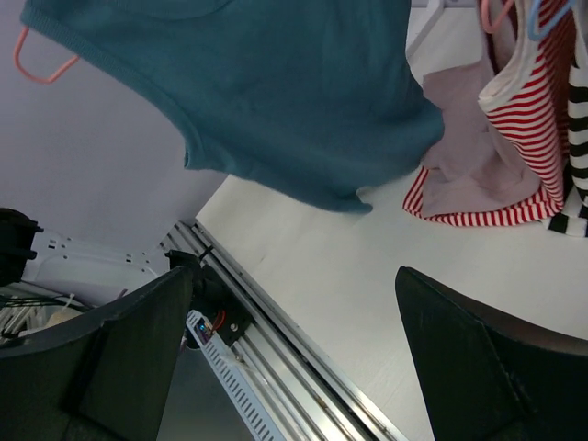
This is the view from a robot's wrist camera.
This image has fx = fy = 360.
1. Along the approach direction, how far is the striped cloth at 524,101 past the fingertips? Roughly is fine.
21 cm more.
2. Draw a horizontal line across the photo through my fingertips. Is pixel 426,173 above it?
Yes.
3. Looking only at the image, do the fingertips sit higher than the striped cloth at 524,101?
No.
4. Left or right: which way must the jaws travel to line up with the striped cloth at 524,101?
I'm going with right.
